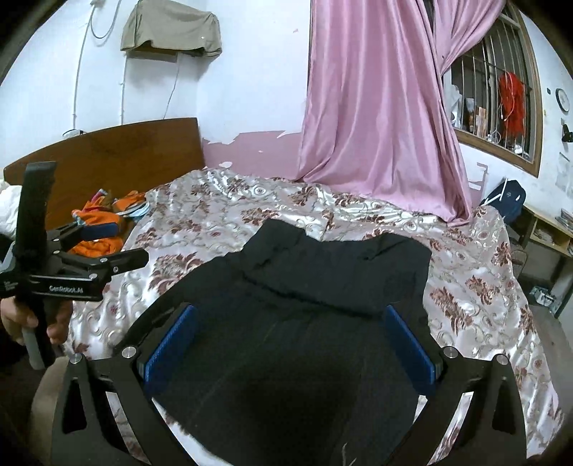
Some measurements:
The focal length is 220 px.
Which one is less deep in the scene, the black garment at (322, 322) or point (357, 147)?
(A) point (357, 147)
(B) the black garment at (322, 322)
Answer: (B) the black garment at (322, 322)
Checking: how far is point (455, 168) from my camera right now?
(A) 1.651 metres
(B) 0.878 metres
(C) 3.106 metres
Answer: (B) 0.878 metres
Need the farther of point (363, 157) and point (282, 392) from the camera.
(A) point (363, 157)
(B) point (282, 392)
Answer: (A) point (363, 157)
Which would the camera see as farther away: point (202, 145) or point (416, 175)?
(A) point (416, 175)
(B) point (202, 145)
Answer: (B) point (202, 145)
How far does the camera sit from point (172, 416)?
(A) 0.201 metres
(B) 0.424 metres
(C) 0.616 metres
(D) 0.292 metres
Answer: (A) 0.201 metres
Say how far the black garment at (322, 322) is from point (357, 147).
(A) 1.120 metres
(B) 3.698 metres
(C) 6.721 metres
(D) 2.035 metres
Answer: (A) 1.120 metres
